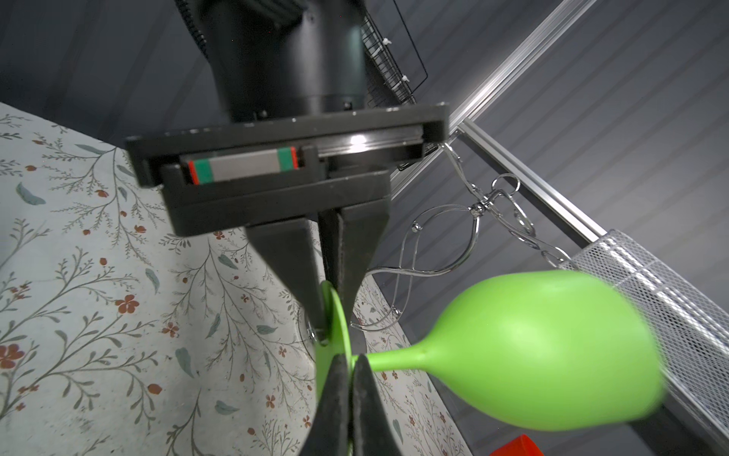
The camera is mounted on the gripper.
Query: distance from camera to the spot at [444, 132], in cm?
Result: Roughly 9.3 cm.
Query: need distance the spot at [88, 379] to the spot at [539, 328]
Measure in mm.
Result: Roughly 307 mm.
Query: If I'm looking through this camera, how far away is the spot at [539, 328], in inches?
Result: Roughly 3.8 in.
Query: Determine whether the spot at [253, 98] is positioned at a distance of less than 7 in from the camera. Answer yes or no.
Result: Yes.
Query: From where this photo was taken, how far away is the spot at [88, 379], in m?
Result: Roughly 0.201 m.
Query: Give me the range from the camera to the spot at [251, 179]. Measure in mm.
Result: Roughly 75 mm.
